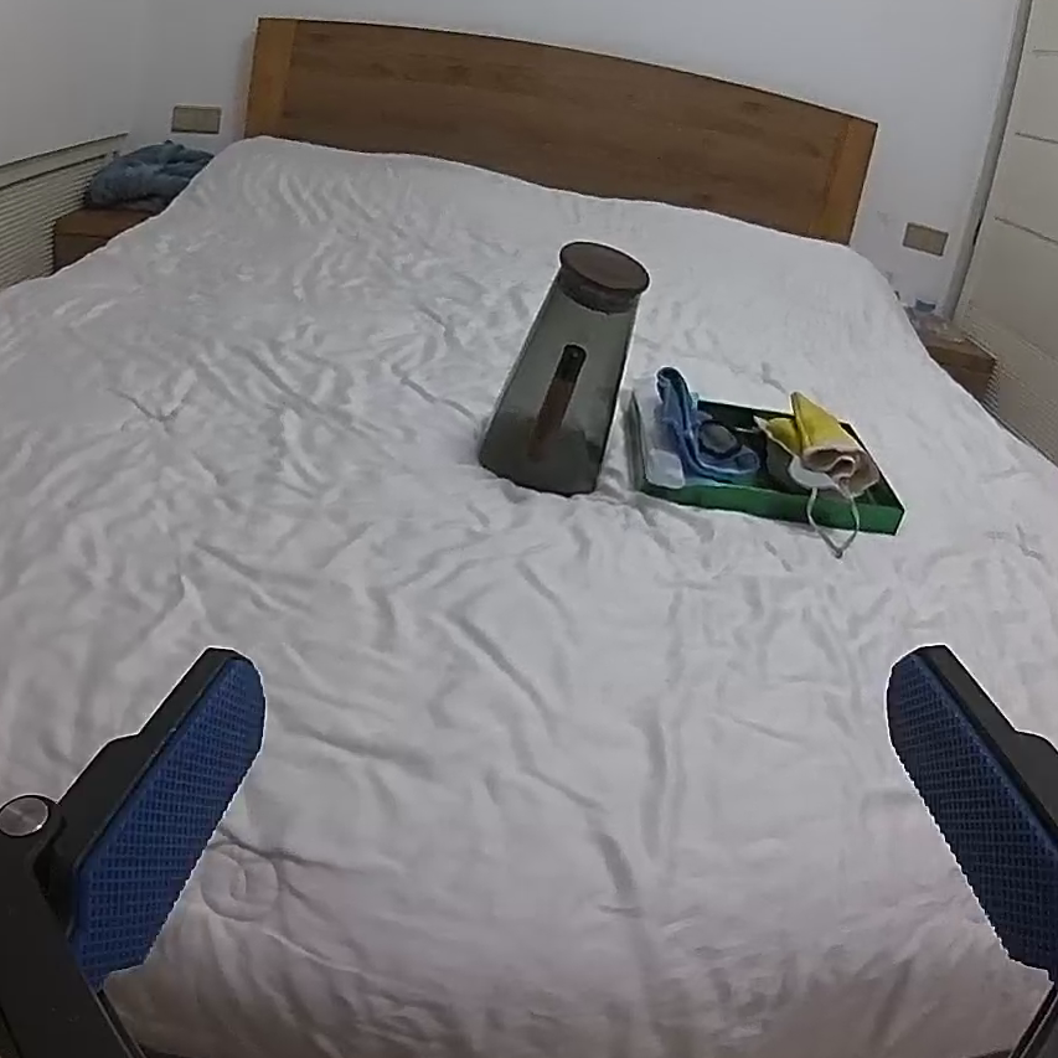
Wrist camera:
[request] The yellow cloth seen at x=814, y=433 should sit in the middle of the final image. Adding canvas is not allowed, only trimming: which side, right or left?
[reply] Left.
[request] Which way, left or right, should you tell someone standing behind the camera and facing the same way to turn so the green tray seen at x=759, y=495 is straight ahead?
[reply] Right.
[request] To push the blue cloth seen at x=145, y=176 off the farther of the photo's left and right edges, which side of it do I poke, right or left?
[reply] Left.
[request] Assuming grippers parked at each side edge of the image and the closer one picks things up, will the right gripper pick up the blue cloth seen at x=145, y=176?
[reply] No.
